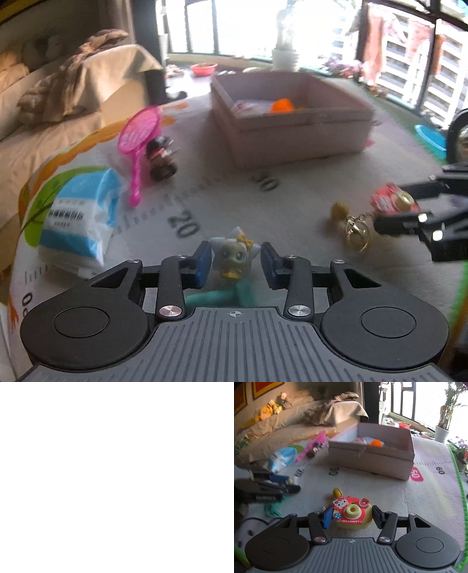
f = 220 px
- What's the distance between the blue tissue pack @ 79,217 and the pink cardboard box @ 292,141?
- The distance is about 9.0 inches.
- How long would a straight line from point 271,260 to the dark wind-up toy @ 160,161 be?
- Best guess: 6.9 inches.
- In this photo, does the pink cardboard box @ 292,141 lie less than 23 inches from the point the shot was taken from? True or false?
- True
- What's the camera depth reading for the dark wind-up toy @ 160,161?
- It's about 9.3 inches away.
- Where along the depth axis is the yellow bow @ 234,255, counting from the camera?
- The camera is 5.3 inches from the yellow bow @ 234,255.
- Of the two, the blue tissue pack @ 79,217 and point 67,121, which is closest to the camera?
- Pretty sure it's the blue tissue pack @ 79,217.
